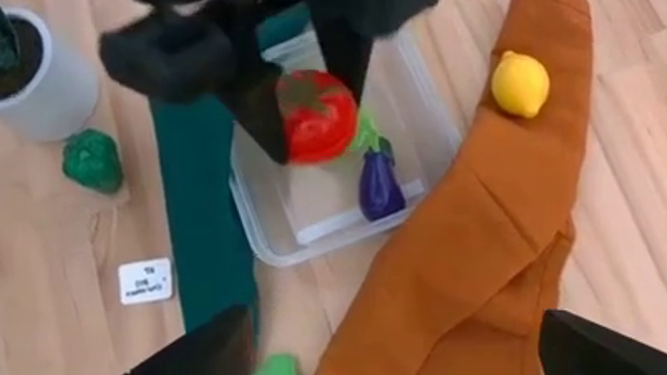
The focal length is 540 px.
In this shot, the vertical image direction of the yellow lemon at <520, 82> with respect to the orange cloth at <478, 253> is up.
Centring the orange cloth at <478, 253> horizontally in the photo means moving it to the left.
